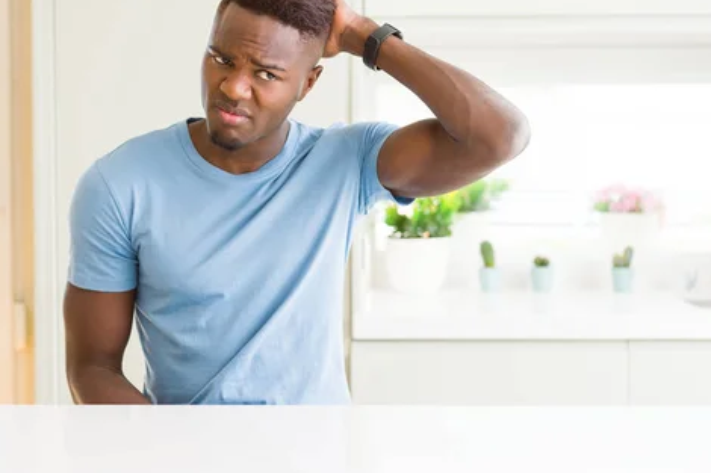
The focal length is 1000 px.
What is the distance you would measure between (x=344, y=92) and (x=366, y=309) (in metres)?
0.53

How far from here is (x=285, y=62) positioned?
1.35 m

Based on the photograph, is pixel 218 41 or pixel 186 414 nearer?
pixel 186 414

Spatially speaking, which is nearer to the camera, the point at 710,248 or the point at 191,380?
the point at 191,380

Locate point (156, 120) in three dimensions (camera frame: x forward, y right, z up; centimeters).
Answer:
(244, -49, 28)

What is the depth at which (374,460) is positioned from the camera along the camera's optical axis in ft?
2.85

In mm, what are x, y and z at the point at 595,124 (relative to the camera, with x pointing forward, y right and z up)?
(3079, 740, 346)

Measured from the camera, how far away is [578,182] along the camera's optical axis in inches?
122

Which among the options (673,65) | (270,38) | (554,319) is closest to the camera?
(270,38)

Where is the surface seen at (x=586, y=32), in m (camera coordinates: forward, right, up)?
(2.46, 0.57, 0.50)

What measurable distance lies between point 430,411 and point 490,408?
0.07 m

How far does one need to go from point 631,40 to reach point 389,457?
2.09 m

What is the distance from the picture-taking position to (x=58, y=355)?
247 cm

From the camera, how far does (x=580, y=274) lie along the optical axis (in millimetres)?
3027

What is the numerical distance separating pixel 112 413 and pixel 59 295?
4.90ft

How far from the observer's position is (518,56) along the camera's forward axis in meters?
2.97

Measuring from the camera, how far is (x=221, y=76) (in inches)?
52.8

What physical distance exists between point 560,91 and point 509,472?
7.73ft

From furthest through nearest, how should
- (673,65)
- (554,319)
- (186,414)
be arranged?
(673,65) > (554,319) > (186,414)

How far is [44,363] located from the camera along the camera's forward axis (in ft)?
8.09

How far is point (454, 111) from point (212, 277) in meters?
0.42

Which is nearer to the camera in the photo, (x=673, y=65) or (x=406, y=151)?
(x=406, y=151)

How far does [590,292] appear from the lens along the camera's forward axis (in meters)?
2.92
